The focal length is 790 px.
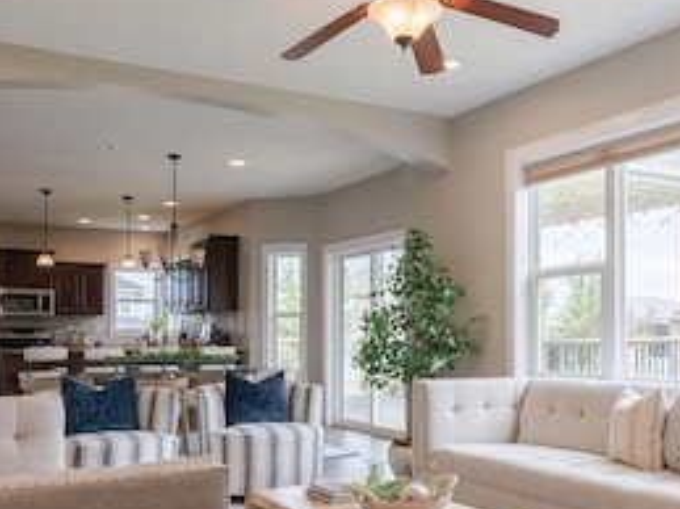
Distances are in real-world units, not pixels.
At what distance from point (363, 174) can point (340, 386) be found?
2.45m

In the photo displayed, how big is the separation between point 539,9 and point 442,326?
248 centimetres

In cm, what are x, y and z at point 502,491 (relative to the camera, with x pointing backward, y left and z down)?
(-391, -83, 121)

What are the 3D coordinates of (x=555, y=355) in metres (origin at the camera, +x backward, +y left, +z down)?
(-5.17, -1.44, 0.68)

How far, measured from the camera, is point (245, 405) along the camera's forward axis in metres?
5.13

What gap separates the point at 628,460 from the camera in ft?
12.1

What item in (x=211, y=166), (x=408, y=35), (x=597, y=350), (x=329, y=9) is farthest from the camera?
(x=211, y=166)

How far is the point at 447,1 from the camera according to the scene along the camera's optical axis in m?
3.01

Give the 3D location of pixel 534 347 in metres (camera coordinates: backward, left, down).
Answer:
(-5.30, -1.33, 0.64)

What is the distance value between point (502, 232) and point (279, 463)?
2.17m

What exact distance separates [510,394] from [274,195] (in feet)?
16.9

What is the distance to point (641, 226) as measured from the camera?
4.70m

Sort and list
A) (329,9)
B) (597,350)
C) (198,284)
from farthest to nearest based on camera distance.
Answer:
(198,284) → (597,350) → (329,9)

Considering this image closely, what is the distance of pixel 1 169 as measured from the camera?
25.6 feet

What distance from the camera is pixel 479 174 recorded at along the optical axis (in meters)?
5.71

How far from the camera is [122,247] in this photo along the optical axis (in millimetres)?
12415

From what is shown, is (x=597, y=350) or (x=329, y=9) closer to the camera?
(x=329, y=9)

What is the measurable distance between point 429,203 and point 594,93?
181 centimetres

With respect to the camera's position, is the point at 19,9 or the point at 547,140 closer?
the point at 19,9

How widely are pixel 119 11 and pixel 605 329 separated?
3271 mm

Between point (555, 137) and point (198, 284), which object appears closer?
point (555, 137)

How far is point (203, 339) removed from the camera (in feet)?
34.8

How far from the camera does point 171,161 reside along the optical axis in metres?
7.49
